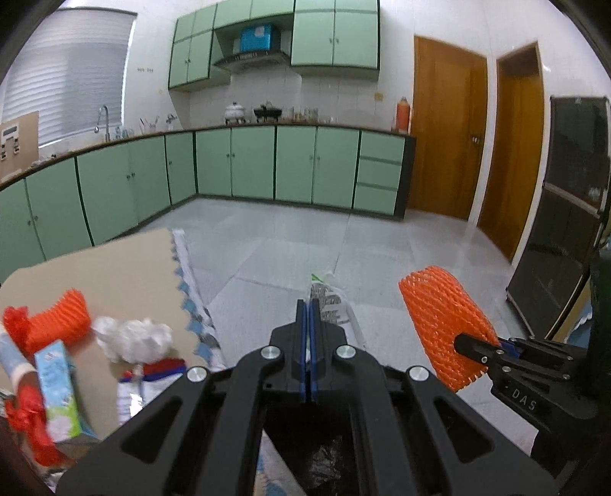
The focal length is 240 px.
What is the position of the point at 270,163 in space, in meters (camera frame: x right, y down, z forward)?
(-0.339, -0.789, 2.013)

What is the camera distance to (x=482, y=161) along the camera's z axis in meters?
1.93

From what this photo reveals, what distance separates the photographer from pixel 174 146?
181.8cm

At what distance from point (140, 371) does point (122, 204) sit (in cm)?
183.8

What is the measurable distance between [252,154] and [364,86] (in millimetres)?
1356

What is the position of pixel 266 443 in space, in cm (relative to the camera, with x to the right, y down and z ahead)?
(-3.0, 13.9, 12.6)

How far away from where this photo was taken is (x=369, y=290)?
1125mm

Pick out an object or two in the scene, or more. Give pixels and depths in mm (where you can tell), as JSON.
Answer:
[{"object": "cardboard-covered worktop", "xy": [126, 267], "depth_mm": 290}, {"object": "crumpled white tissue", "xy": [134, 337], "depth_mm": 142}, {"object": "small carton", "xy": [57, 389]}]

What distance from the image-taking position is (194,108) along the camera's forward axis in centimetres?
240.0

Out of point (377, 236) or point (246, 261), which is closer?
point (246, 261)

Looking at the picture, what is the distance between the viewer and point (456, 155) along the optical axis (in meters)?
2.00

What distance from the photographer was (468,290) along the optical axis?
1.13 m

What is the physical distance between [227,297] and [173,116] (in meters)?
2.47

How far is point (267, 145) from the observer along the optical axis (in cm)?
194.3

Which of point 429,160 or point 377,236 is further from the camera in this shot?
point 429,160

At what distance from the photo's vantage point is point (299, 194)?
208.9 cm

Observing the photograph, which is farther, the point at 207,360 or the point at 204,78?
the point at 204,78

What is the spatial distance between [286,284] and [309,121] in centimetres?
150.5
